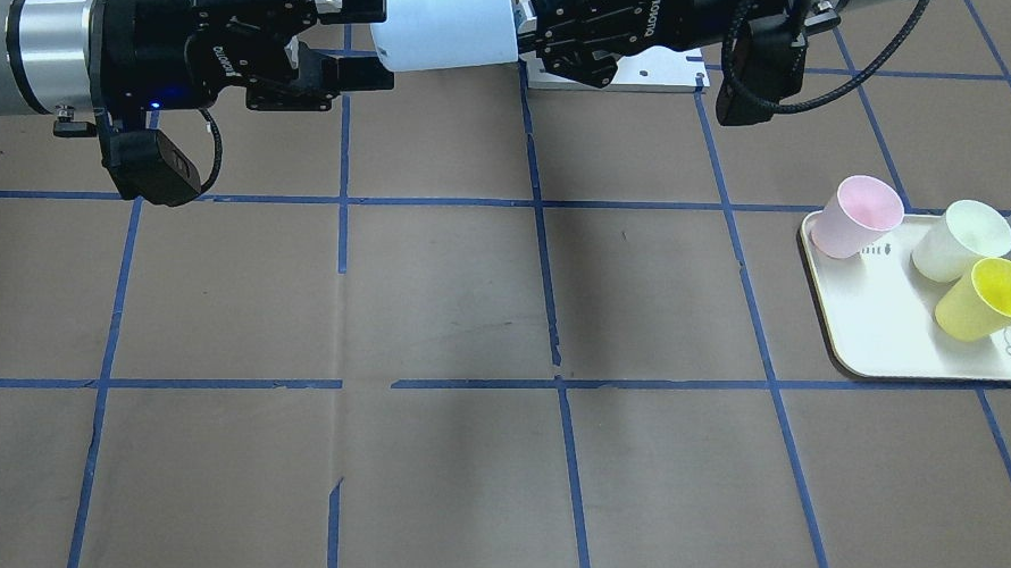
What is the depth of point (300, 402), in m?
0.839
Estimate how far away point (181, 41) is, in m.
0.460
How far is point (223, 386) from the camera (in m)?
0.844
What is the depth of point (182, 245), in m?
0.933
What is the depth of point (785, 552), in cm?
78.6
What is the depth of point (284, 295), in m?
0.903
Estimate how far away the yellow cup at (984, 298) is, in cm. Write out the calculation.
True size ≈ 7.2 cm
Endpoints: (971, 267), (997, 329)
Size in the image = √((997 − 971)² + (329 − 267)²) = 67 px
Focal length ≈ 790 px
Distance from the camera = focal length × true size ÷ size in the image = 790 × 7.2 ÷ 67 = 84.9 cm
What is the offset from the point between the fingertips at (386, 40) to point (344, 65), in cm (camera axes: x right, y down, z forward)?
-2.9, 0.4, 4.5
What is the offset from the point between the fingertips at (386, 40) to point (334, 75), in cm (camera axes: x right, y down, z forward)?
-3.6, 1.1, 4.5
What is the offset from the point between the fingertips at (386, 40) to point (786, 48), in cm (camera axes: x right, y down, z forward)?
22.9, 1.6, -4.0
